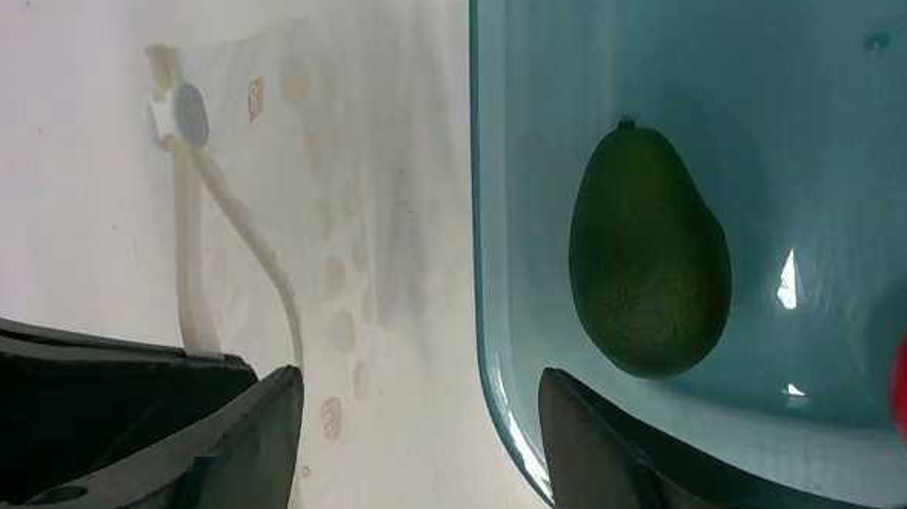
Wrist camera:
Prompt: What sign is the food @ (651,259)'s horizontal offset from centre if rightward counts as positive, positive or negative?
A: negative B: positive
Response: B

Prompt: If the food @ (651,259) were slid sideways to the nearer side edge of the photo, which edge would it reach, left or right?
A: left B: right
Response: B

